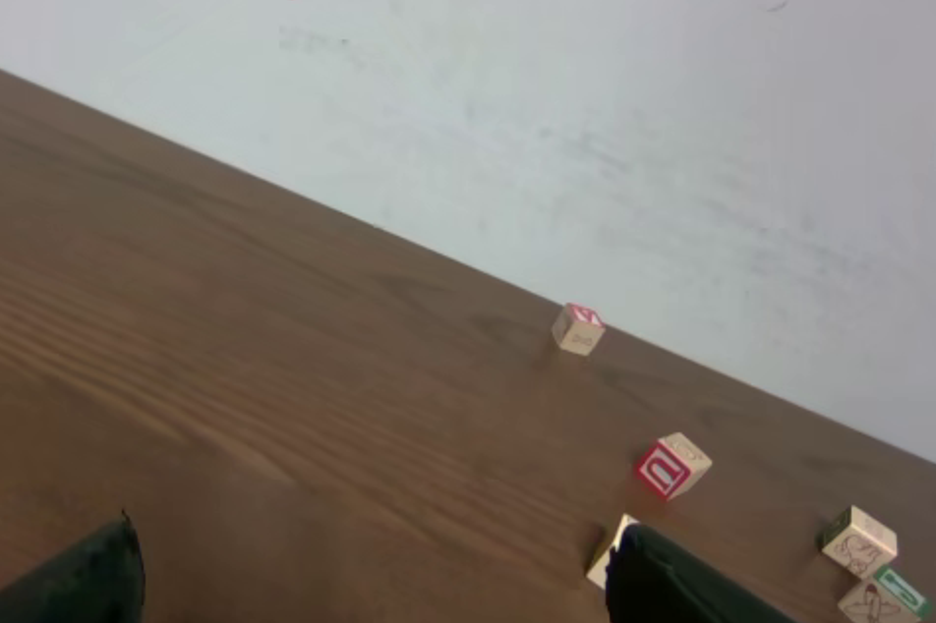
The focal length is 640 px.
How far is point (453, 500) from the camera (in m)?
0.348
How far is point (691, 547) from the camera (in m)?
0.386
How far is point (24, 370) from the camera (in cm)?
31.5
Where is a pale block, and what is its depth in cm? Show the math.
Position in the image: (856, 539)
Endpoints: (844, 567), (876, 520)
Apparent size = √((876 − 844)² + (567 − 520)²) = 57 px
True size ≈ 3.8 cm
Depth = focal length × true size / apparent size = 640 × 3.8 / 57 = 42.7 cm
